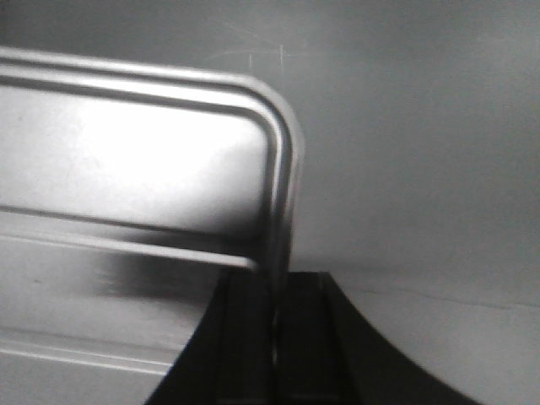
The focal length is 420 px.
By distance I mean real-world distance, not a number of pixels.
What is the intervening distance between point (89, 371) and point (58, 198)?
75 millimetres

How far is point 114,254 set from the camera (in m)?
0.14

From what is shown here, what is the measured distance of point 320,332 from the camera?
9.1cm

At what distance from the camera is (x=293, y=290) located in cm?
10.6

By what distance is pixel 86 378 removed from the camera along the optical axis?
0.555 ft

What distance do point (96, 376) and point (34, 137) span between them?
0.321 ft

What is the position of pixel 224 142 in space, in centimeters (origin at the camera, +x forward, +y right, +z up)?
(12.9, -1.4, 1.4)

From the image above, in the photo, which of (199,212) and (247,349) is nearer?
(247,349)

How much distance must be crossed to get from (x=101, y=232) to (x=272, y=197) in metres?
0.06

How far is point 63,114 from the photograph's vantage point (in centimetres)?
13.1

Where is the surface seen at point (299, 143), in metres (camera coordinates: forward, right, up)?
(0.121, 0.009, 0.013)

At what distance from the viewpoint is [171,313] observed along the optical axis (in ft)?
0.46

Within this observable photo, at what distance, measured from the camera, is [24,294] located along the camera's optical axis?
0.14 m

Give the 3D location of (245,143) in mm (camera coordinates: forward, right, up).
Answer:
(127, -7, 14)

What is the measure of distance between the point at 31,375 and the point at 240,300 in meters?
0.12

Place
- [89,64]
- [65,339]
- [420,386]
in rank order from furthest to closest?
[65,339], [89,64], [420,386]

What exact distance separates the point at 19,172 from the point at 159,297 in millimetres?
60

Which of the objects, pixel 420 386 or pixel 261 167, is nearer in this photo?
pixel 420 386

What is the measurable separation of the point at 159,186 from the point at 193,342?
0.203 feet

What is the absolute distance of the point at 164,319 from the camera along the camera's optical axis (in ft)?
0.47

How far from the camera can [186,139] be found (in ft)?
0.43

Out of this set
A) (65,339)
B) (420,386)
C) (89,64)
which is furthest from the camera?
(65,339)

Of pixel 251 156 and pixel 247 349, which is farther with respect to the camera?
pixel 251 156
